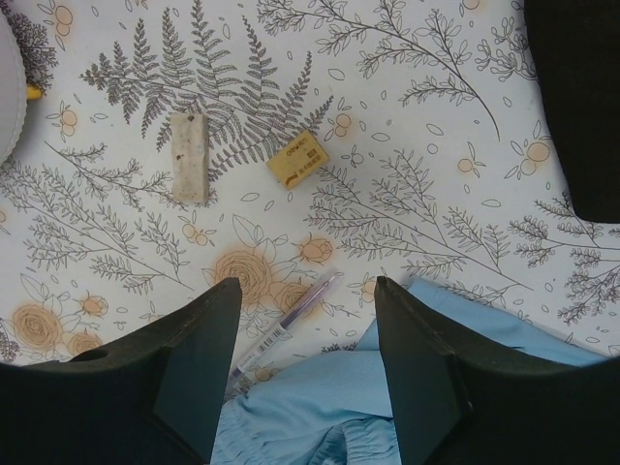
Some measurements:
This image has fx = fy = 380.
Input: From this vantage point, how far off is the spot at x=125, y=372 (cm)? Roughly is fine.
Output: About 6 cm
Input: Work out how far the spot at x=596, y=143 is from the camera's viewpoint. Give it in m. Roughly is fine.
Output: About 0.21 m
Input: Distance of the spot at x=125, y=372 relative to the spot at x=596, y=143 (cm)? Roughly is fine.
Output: About 25 cm
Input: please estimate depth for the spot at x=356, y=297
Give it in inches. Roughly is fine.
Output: About 10 in
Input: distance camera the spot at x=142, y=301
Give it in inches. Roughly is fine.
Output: About 11 in
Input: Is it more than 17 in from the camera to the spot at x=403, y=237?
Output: Nope
